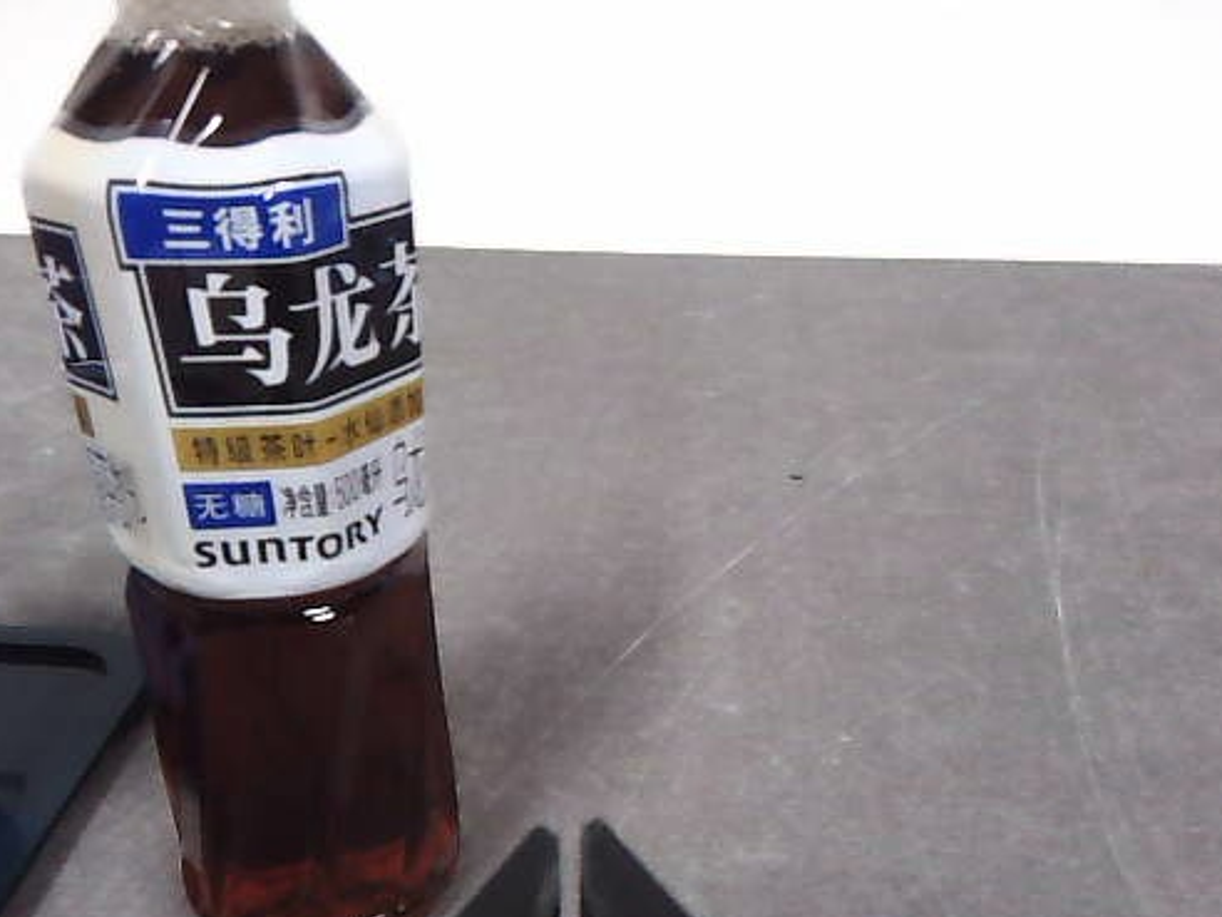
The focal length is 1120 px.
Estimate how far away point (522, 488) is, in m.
0.43
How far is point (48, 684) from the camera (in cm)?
32.1
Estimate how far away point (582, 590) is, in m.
0.37
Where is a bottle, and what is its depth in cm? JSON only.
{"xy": [222, 200], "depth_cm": 15.8}
